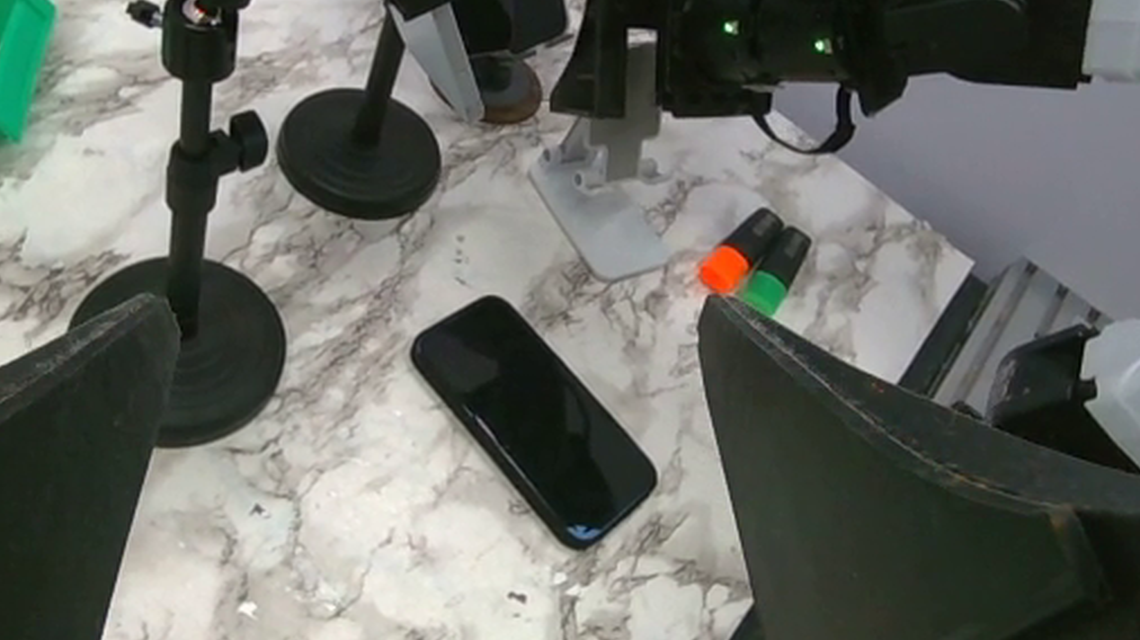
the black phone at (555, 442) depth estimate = 19.4 inches
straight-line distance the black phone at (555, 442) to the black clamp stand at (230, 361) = 7.2 inches
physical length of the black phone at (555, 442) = 5.9 inches
